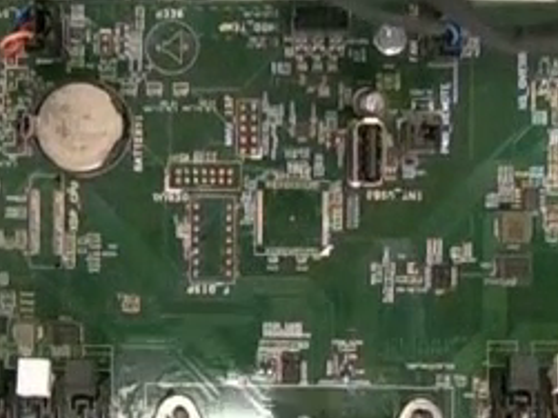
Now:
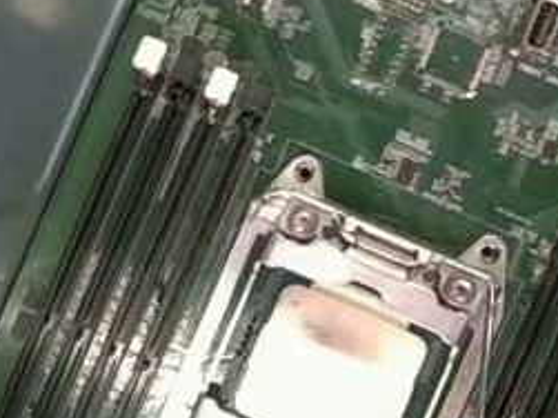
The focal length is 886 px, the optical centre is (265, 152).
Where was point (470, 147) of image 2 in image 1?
[350, 310]
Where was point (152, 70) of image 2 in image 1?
out of view
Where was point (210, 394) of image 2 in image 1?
out of view
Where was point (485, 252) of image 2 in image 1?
out of view
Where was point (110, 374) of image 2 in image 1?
out of view
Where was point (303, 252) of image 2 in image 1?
out of view
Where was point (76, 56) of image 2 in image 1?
out of view
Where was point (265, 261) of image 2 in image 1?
out of view
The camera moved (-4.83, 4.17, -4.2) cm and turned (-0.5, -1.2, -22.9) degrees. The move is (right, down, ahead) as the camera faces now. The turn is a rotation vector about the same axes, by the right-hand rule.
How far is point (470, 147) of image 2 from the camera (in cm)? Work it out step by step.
Same point in image 1: (350, 310)
Lens distortion: small
Corrected for the turn = (350, 310) rotated by (0.5, 1.2, 22.9) degrees = (301, 327)
Shift in y = 327 − 147 = 180 px
Pixels from centre = 327 − 152 = 175 px
Depth = (focal length × move down − pixels from centre × move ahead) / shift = (886 × 4.17 − 175 × (-4.2)) / 180 = (3694.62 − (-735)) / 180 = 4429.62 / 180 = 24.6 cm
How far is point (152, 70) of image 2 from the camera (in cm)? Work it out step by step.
Same point in image 1: out of view, so can't triangulate
Depth by eye ≈ 23.2 cm
